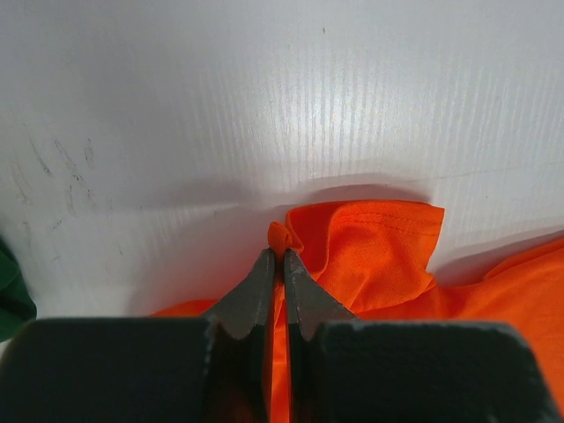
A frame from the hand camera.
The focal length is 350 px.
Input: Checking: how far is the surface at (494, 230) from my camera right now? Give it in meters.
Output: Around 0.206 meters
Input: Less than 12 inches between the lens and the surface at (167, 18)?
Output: Yes
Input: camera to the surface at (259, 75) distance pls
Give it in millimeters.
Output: Around 147 millimeters
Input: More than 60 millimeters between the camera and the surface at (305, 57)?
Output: Yes
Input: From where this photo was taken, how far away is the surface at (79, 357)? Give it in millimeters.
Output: Around 31 millimeters
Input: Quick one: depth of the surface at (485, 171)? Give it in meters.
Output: Around 0.187 meters
